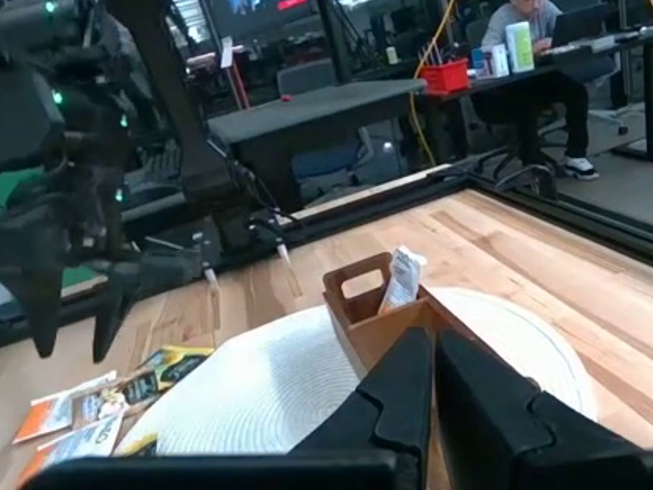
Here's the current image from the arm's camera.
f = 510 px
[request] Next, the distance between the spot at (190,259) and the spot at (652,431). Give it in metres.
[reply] 0.361 metres
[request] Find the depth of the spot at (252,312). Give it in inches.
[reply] 23.9 inches
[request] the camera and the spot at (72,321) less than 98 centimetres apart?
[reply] yes
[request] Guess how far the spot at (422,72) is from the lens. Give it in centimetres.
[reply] 260.7 centimetres
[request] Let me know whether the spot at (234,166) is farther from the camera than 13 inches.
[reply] yes
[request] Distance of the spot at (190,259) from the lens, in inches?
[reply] 17.3 inches
